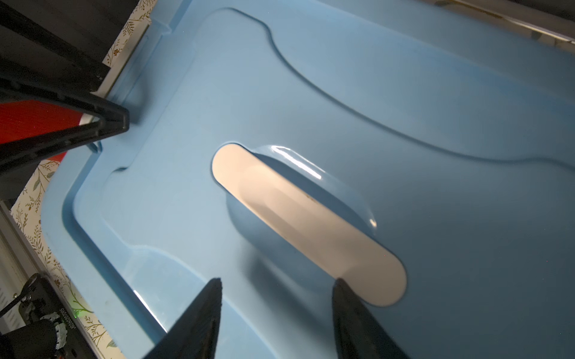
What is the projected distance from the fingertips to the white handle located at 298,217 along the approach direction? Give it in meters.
0.022 m ahead.
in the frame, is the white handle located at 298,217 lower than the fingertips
No.
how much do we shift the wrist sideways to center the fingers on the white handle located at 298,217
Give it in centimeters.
1.2 cm right or so.
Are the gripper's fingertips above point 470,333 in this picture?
Yes.
